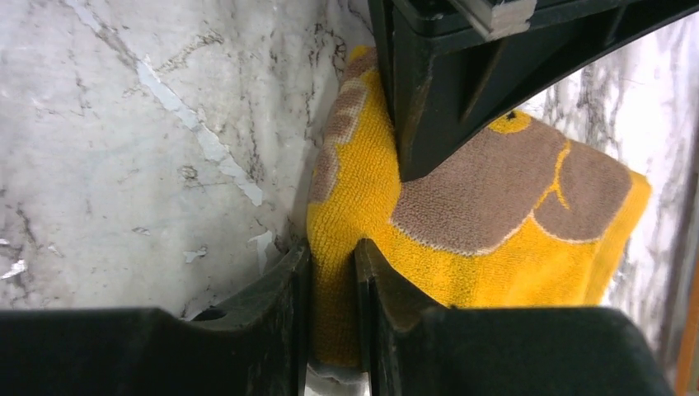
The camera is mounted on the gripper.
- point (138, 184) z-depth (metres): 0.121
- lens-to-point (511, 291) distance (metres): 0.192
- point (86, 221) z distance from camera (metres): 0.116
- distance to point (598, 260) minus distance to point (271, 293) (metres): 0.131
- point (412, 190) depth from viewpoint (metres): 0.163
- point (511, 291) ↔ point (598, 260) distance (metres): 0.072
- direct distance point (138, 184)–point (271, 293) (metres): 0.070
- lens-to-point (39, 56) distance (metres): 0.105
